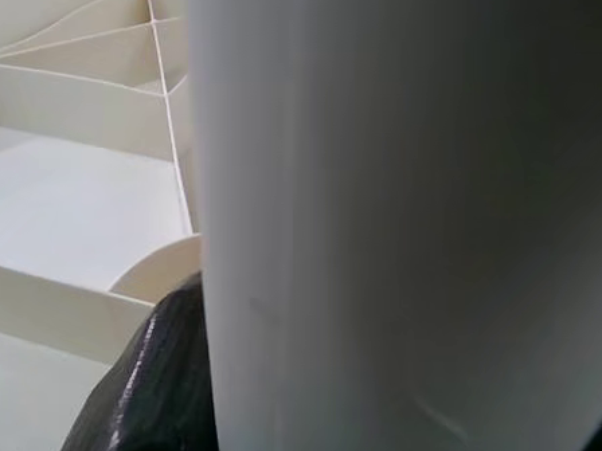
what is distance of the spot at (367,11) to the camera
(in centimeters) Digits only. 4.1
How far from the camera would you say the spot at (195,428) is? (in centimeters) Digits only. 5.6
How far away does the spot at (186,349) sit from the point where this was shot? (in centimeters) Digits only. 6.2
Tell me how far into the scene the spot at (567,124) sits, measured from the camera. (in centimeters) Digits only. 4.3
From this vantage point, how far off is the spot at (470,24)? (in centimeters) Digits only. 4.0
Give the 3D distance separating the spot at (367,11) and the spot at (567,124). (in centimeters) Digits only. 1.8
